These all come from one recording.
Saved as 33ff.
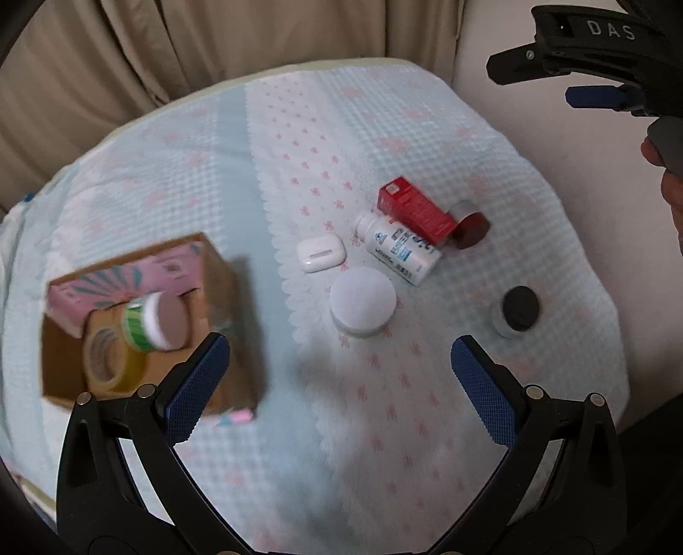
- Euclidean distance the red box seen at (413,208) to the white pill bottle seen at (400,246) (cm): 6
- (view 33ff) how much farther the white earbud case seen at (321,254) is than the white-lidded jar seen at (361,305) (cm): 5
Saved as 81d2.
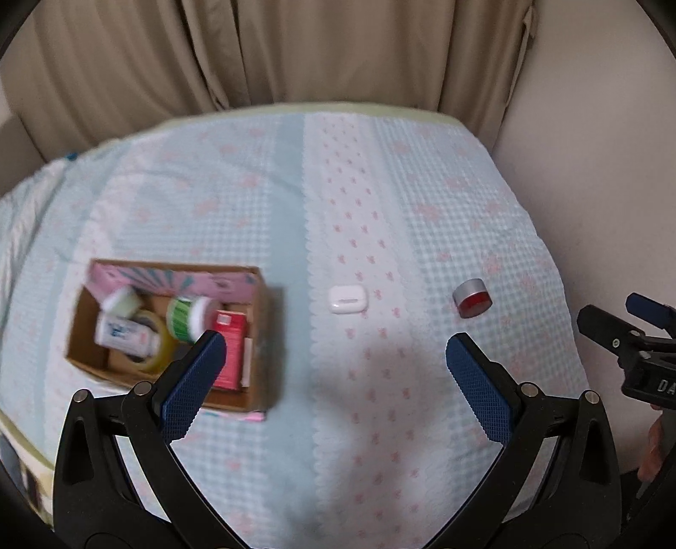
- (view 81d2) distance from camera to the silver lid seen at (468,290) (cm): 35
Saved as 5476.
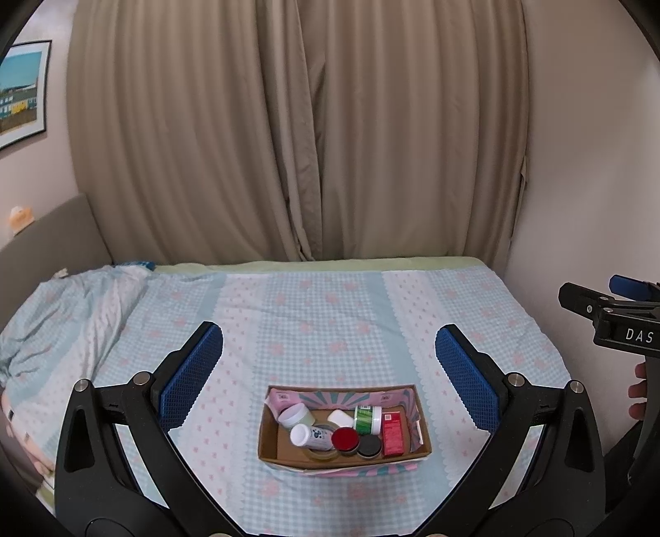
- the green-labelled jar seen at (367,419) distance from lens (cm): 43
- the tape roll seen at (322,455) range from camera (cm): 38
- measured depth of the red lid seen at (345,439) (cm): 38
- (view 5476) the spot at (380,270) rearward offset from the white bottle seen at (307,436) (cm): 58
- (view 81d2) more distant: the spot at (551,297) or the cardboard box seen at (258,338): spot at (551,297)
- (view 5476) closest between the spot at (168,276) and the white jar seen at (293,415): white jar seen at (293,415)
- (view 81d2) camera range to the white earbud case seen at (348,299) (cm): 37
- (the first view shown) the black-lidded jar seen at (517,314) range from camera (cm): 23
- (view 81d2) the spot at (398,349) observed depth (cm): 35
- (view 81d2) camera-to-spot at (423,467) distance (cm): 26
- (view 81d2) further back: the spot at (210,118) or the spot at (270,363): spot at (210,118)
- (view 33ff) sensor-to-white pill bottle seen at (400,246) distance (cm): 27
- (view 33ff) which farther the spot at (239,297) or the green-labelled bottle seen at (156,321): spot at (239,297)
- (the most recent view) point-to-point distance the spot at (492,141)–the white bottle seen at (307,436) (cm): 113
